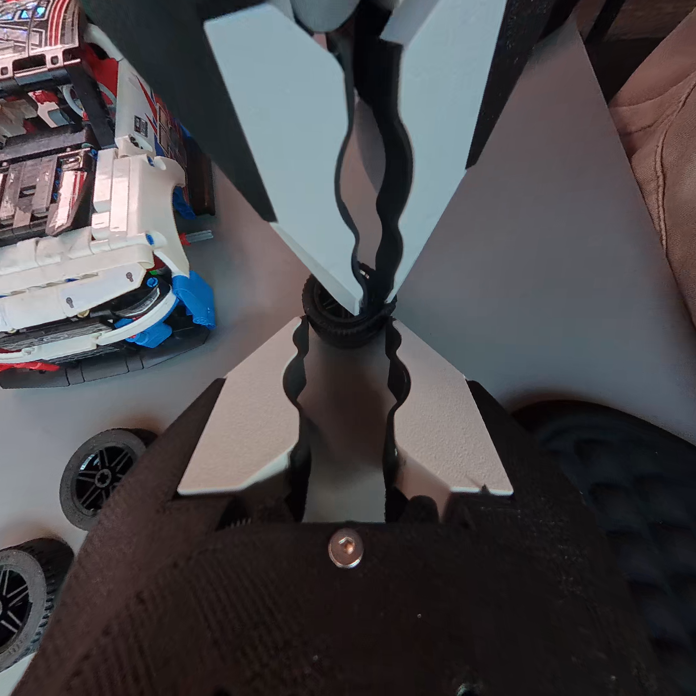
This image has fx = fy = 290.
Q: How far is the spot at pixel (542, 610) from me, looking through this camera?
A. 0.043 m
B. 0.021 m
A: A.
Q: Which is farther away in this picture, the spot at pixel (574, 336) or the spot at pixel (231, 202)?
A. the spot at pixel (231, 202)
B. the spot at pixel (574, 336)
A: A.
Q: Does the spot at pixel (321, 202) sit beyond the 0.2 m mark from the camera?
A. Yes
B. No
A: B.
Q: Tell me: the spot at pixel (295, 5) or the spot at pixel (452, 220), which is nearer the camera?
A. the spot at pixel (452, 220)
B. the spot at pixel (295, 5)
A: B.
